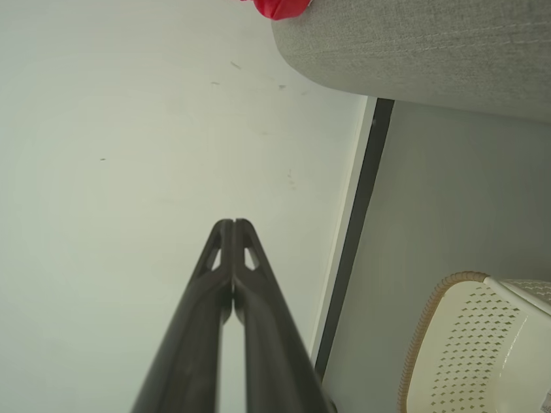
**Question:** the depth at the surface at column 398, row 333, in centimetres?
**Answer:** 68.0 centimetres

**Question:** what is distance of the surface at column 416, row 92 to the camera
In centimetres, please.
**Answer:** 27.8 centimetres

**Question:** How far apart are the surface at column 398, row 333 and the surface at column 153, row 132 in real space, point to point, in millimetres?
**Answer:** 649 millimetres

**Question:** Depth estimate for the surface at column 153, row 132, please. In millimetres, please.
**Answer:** 585 millimetres

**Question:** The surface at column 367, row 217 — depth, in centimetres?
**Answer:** 78.2 centimetres

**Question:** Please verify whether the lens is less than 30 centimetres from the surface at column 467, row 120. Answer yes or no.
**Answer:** No

